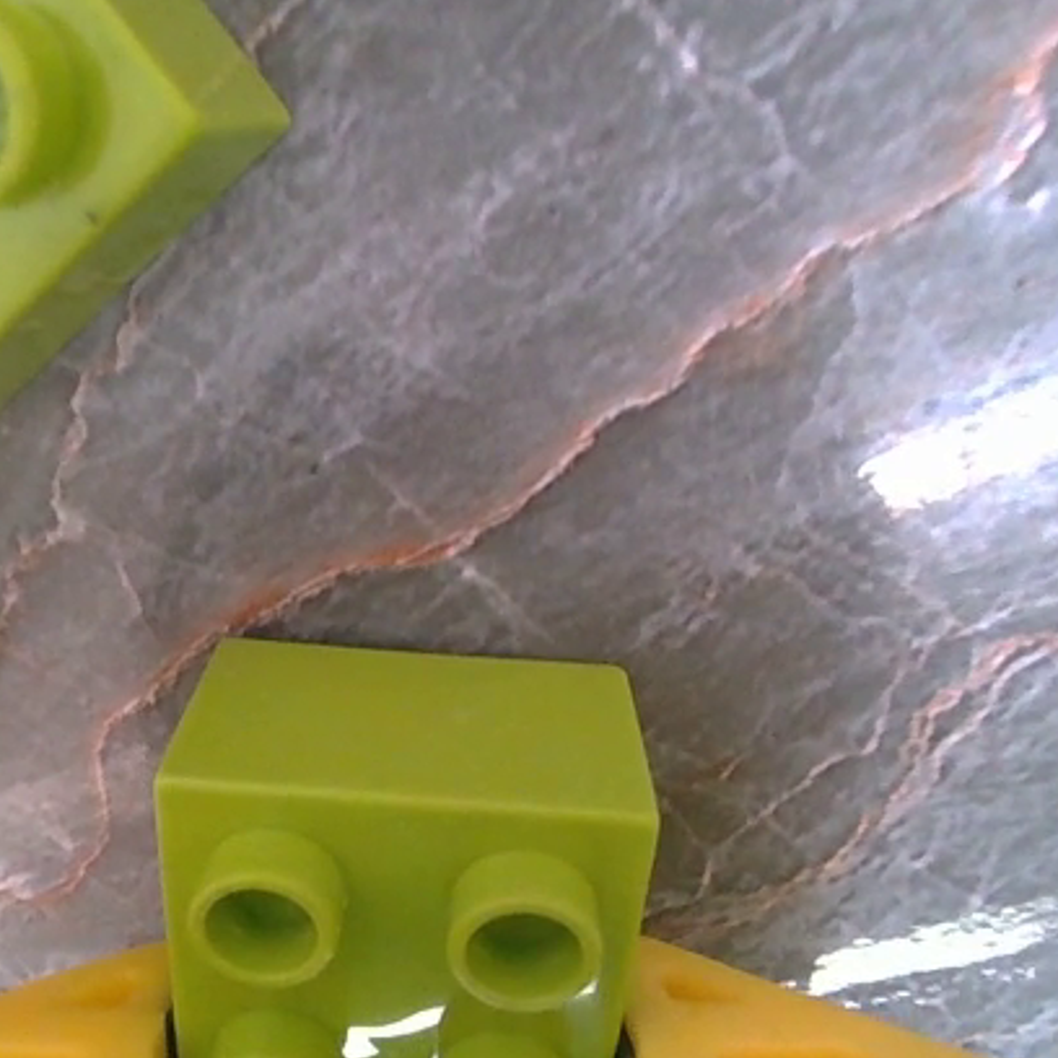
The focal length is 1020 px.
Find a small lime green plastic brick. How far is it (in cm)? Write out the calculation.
Pixel: (411, 838)
Opposite edges: (169, 934), (636, 934)
Apparent size = 636 − 169 = 467 px
True size ≈ 3.1 cm
Distance = focal length × true size / apparent size = 1020 × 3.1 / 467 = 6.8 cm
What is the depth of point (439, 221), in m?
0.066
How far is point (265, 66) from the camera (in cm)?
6.3
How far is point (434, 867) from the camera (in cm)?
6.5
